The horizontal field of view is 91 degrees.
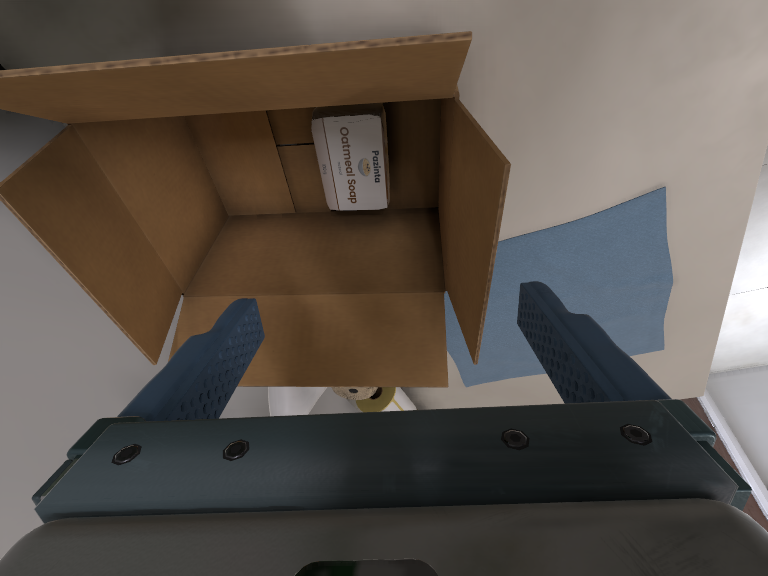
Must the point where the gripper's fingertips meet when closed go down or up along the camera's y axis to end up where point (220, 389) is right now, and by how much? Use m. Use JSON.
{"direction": "down", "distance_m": 0.024}

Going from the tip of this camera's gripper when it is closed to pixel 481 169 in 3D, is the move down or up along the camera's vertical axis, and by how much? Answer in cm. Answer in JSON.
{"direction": "up", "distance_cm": 6.8}

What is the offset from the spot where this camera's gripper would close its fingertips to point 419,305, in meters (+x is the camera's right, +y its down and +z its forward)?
(0.028, 0.005, 0.152)

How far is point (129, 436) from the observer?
74 millimetres

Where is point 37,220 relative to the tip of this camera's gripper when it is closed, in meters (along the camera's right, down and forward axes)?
(-0.185, -0.045, 0.037)

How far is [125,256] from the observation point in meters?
0.268

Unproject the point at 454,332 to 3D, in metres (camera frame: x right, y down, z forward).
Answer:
(0.105, 0.066, 0.561)

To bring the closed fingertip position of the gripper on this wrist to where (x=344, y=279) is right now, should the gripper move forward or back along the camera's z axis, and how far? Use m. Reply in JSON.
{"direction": "forward", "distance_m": 0.175}

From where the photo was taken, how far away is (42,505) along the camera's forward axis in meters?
0.062

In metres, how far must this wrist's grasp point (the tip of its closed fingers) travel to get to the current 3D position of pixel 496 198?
0.072

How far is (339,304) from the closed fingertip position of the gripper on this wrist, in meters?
0.164

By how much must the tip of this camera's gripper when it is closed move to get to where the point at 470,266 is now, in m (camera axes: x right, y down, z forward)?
(0.052, -0.023, 0.069)

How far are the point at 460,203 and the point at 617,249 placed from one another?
0.988ft

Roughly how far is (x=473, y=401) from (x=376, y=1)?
626mm

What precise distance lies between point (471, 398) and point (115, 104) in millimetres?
659

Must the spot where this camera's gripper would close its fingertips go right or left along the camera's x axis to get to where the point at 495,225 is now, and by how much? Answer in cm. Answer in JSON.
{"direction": "right", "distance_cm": 5.1}

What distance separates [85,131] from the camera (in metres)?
0.244

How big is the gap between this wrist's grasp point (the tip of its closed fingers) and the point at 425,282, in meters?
0.168

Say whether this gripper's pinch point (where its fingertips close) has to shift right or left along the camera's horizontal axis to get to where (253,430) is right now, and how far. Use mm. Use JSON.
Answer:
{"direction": "left", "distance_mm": 27}

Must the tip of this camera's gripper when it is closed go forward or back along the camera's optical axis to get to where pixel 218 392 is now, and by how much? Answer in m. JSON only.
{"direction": "back", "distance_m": 0.040}
